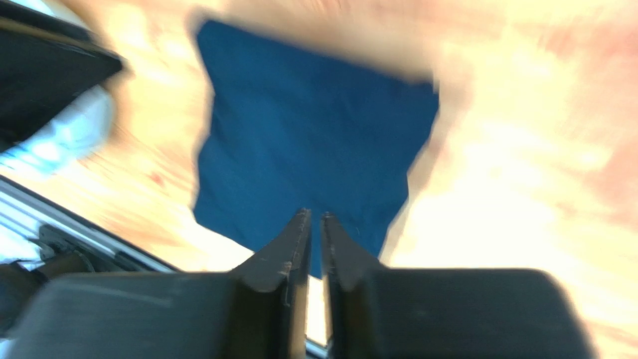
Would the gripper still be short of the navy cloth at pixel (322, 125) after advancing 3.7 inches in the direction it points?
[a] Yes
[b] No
a
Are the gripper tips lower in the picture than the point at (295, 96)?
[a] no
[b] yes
b
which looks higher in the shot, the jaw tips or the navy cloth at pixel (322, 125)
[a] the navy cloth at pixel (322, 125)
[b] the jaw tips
a
